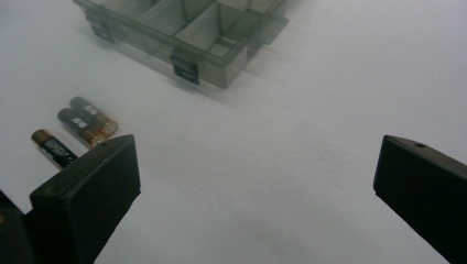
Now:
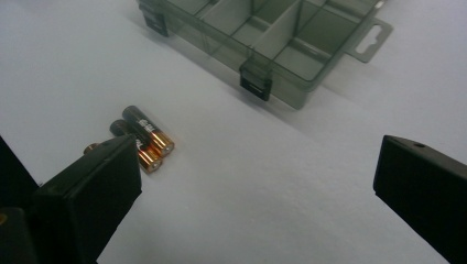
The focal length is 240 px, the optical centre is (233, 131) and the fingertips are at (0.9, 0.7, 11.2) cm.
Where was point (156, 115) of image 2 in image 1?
[102, 104]
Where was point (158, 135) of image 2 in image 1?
[101, 117]
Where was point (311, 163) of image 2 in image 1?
[236, 128]
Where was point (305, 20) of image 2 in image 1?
[229, 23]
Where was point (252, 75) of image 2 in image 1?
[181, 61]
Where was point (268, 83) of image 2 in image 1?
[193, 66]
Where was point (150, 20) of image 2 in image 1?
[97, 29]
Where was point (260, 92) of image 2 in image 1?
[191, 78]
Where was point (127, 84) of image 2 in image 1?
[75, 81]
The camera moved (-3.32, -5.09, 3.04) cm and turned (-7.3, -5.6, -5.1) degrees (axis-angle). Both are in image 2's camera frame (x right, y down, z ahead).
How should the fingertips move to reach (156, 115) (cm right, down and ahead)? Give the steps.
Match in image 1: (102, 104)
Lens distortion: small
Corrected for the turn = (102, 104) rotated by (7.3, 5.6, 5.1) degrees = (132, 64)
Disparity in y = 64 - 115 = -51 px
Pixels from centre = 64 - 131 = -67 px
Depth = (focal length × move down - pixels from centre × move ahead) / disparity = (240 × (-5.09) - (-67) × 3.04) / (-51) = (-1221.6 - (-203.68)) / (-51) = -1017.92 / (-51) = 20.0 cm
Right of the camera = (x - centre x) × depth / focal length = (156 - 233) × 20.0 / 240 = -6.4 cm
Down from the camera = (y - centre y) × depth / focal length = (115 - 131) × 20.0 / 240 = -1.3 cm
Offset = (right, down, depth) - fingertips = (-6.4, -1.3, 20.0) - (0.9, 0.7, 11.2) = (-7.3, -2.0, 8.8) cm
Would closing now pinch that exact spot? no
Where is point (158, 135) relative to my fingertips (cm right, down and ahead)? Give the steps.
Match in image 1: (101, 117)
Lens distortion: small
Corrected for the turn = (101, 117) rotated by (7.3, 5.6, 5.1) degrees = (131, 77)
Disparity in y = 77 - 135 = -58 px
Pixels from centre = 77 - 131 = -54 px
Depth = (focal length × move down - pixels from centre × move ahead) / disparity = (240 × (-5.09) - (-54) × 3.04) / (-58) = (-1221.6 - (-164.16)) / (-58) = -1057.44 / (-58) = 18.2 cm
Right of the camera = (x - centre x) × depth / focal length = (158 - 233) × 18.2 / 240 = -5.7 cm
Down from the camera = (y - centre y) × depth / focal length = (135 - 131) × 18.2 / 240 = 0.3 cm
Offset = (right, down, depth) - fingertips = (-5.7, 0.3, 18.2) - (0.9, 0.7, 11.2) = (-6.6, -0.4, 7.0) cm
Would closing now pinch that exact spot? no
